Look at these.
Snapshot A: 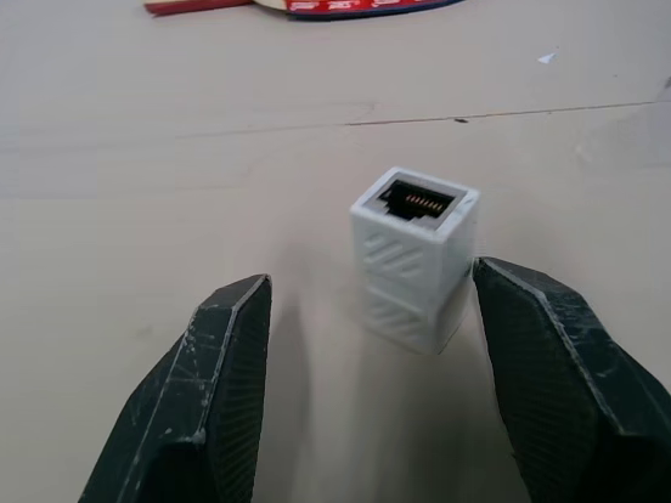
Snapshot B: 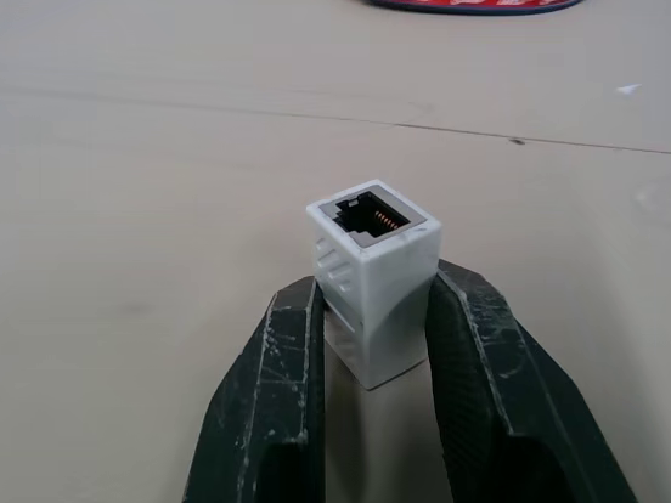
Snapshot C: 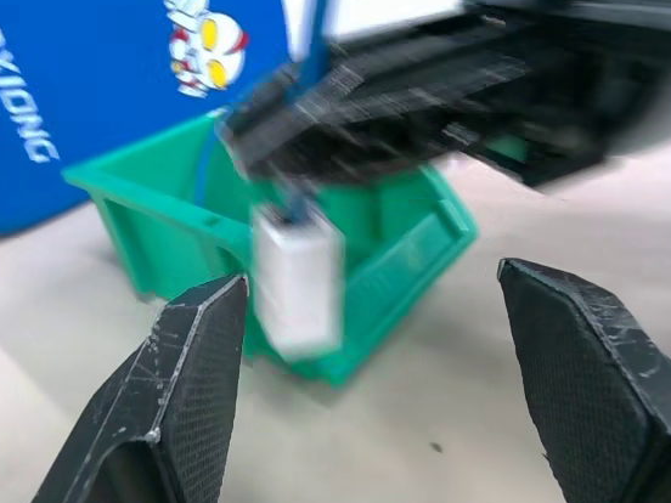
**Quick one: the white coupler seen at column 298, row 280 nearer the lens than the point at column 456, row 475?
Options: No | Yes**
Yes

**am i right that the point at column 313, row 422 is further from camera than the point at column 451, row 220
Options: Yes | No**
No

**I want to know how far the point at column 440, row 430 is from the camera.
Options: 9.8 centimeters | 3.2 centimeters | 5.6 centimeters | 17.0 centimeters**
17.0 centimeters

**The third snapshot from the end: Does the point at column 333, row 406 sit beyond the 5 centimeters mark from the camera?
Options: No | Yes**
Yes

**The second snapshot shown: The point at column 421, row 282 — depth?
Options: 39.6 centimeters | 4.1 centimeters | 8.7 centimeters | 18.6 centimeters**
8.7 centimeters

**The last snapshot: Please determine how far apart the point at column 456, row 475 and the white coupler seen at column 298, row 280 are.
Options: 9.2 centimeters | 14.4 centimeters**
9.2 centimeters

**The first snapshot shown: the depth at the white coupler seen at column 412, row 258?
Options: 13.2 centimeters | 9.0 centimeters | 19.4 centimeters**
9.0 centimeters

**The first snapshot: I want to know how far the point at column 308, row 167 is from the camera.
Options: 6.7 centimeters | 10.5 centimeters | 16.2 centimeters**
16.2 centimeters

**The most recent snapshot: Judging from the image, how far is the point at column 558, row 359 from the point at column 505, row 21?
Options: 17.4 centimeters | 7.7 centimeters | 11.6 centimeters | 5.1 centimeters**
7.7 centimeters

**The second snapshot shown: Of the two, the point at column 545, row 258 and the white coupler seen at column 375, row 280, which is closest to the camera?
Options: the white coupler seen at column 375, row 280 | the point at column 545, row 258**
the white coupler seen at column 375, row 280

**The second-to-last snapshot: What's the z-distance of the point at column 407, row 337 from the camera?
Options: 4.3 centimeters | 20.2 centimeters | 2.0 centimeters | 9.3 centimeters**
9.3 centimeters

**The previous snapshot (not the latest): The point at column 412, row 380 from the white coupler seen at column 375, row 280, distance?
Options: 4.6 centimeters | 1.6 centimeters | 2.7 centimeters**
2.7 centimeters

